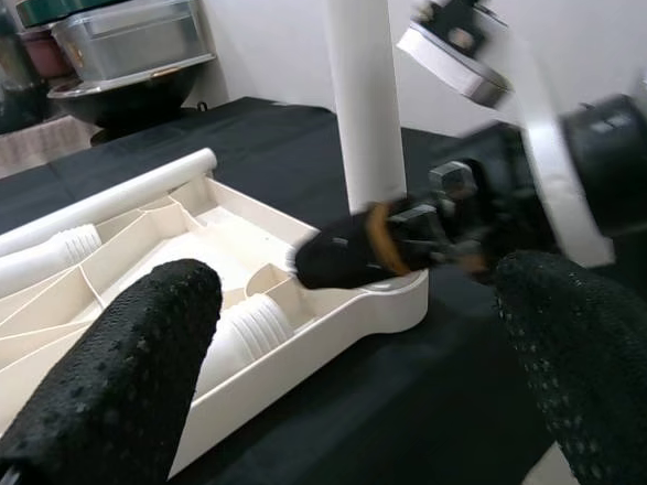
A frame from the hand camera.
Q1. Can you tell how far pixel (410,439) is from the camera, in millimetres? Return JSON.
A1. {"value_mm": 222}

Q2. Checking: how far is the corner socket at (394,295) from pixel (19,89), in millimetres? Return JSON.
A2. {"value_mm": 1122}

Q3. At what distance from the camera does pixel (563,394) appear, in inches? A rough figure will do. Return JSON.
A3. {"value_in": 3}

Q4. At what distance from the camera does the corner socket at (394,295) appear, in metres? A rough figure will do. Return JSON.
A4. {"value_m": 0.27}

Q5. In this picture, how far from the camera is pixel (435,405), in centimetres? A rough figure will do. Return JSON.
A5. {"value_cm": 24}

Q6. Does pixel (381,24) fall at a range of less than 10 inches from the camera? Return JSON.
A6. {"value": true}

